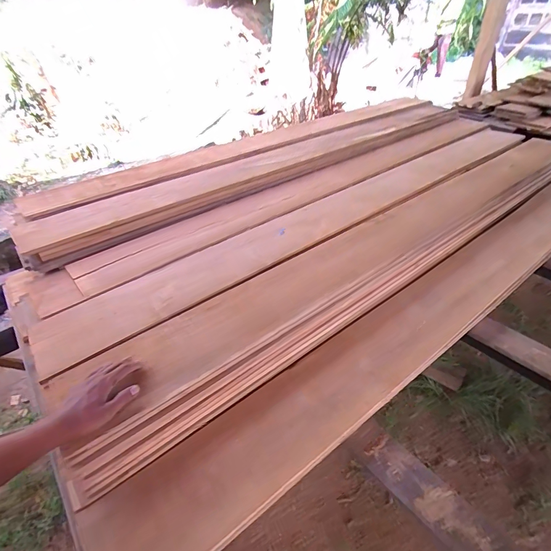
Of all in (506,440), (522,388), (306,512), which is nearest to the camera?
(306,512)

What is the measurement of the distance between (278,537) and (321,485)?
0.796 feet

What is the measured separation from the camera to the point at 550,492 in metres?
1.339

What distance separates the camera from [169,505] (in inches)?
23.83

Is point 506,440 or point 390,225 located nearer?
point 390,225

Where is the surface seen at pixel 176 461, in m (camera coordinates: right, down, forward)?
(-0.191, 0.358, 0.667)

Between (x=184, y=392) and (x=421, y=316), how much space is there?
0.643 metres

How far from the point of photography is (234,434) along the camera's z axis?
0.701 meters

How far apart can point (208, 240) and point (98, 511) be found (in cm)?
70.7

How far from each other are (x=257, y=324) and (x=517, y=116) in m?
2.361

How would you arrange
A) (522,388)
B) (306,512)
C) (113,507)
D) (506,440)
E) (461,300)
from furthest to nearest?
(522,388)
(506,440)
(306,512)
(461,300)
(113,507)

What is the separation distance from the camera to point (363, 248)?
1050 mm

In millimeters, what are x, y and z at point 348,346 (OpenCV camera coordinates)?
(186, 182, 882)

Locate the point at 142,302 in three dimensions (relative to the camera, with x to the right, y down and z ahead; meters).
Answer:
(-0.330, 0.067, 0.859)

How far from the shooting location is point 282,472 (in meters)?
0.623

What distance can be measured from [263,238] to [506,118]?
81.25 inches

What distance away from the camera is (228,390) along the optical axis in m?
0.735

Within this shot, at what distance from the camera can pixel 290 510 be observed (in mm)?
1337

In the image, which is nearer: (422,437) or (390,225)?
(390,225)

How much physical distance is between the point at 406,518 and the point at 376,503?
11.1 centimetres

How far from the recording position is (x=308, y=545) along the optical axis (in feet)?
4.079

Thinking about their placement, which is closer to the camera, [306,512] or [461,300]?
[461,300]

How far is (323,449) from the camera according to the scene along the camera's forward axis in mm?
646
